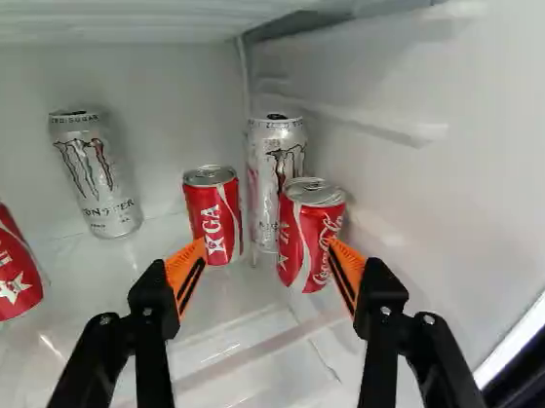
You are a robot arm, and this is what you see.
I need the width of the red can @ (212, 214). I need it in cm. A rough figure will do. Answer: 5
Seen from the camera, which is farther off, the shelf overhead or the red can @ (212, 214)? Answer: red can
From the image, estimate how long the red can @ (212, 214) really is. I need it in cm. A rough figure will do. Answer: 11
